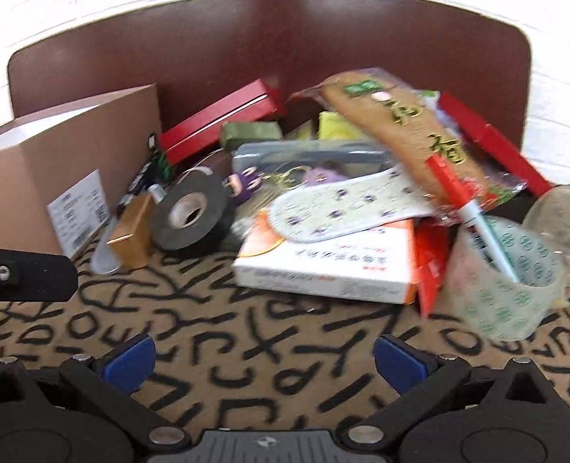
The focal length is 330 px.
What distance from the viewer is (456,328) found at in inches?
7.67

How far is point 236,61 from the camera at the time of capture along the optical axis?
40.7cm

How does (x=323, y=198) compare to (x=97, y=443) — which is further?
(x=323, y=198)

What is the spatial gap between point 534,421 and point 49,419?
10.0cm

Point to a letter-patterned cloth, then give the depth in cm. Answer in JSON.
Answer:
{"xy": [257, 324], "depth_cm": 20.6}

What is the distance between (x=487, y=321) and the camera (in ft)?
0.62

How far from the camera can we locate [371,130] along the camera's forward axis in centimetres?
28.5

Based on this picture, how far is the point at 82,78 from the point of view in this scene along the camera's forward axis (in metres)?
0.42

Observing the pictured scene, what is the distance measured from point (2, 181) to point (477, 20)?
56.4 centimetres

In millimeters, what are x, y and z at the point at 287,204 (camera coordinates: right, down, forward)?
(2, -20, 250)

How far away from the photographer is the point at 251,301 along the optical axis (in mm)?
223

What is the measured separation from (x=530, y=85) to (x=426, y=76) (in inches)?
6.92

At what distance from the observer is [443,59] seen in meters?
0.38

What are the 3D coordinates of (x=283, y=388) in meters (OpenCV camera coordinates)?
(0.000, 0.082, 0.165)

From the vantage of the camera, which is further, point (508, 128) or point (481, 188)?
point (508, 128)

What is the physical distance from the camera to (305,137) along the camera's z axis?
0.37 meters

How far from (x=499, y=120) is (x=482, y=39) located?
4.67 inches

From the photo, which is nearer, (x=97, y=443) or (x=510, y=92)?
(x=97, y=443)
